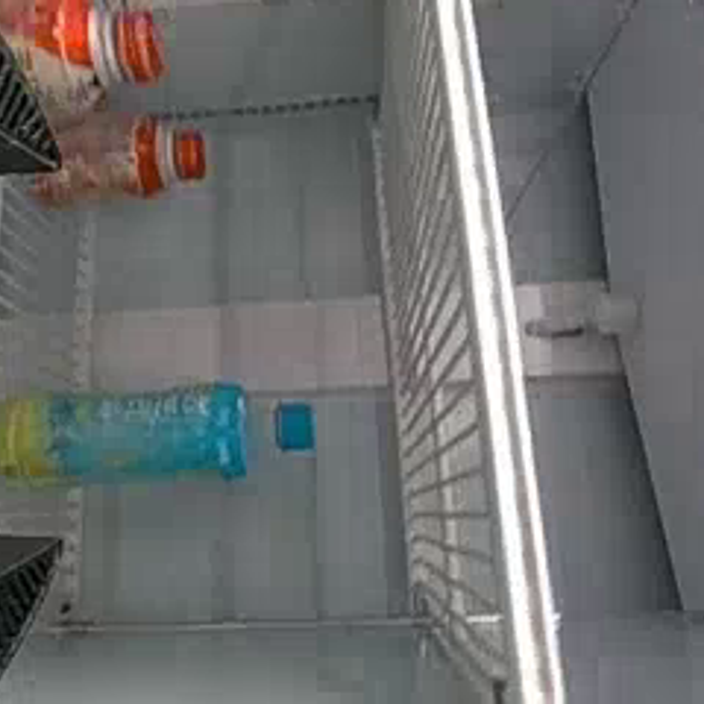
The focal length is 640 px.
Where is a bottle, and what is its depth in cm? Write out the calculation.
Position in the image: (127, 154)
Opposite edges: (113, 117), (121, 193)
Span in pixels = sqrt((121 - 113)^2 + (193 - 117)^2) = 76 px
Real span ≈ 5.5 cm
Depth = focal length * real span / span in pixels = 640 * 5.5 / 76 = 46.3 cm
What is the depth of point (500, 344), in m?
0.216
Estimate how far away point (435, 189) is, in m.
0.315
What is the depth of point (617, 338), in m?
0.541
